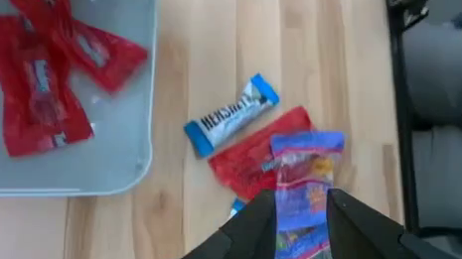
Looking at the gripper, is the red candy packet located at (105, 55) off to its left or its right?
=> left
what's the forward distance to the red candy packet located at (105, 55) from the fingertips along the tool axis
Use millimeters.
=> 164 mm more.
